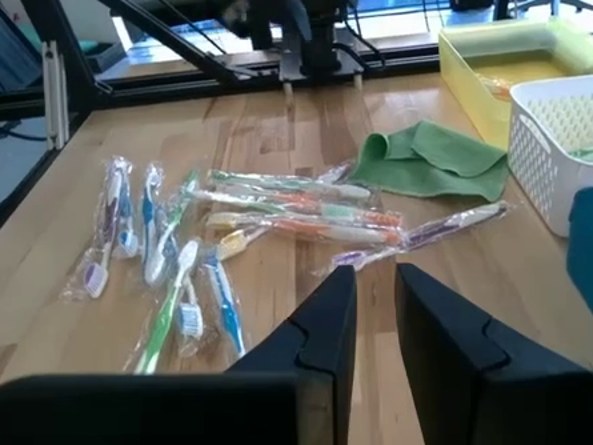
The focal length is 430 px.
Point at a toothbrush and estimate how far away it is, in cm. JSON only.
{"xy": [152, 352], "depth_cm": 31.0}
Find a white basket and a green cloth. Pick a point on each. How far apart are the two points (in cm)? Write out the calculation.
White basket: pixel (573, 111), depth: about 44.1 cm
Green cloth: pixel (425, 160), depth: about 47.4 cm
Gap across the image: about 15.4 cm
Depth gap = 47.4 - 44.1 = 3.3 cm
Total distance = sqrt(gap across the image^2 + depth gap^2) = sqrt(15.4^2 + 3.3^2) = 15.7 cm
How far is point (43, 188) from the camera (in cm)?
50.3
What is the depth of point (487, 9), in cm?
329.4
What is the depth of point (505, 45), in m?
0.659
